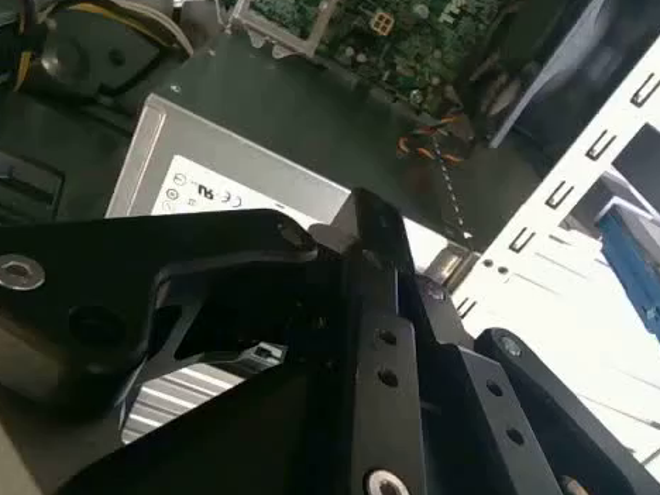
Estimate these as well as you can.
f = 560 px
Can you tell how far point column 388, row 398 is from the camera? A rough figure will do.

About 8 cm.

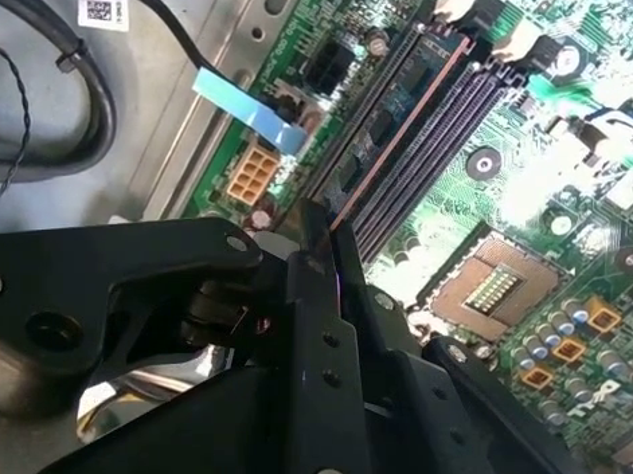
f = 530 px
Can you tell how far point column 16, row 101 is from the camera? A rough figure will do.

About 18 cm.

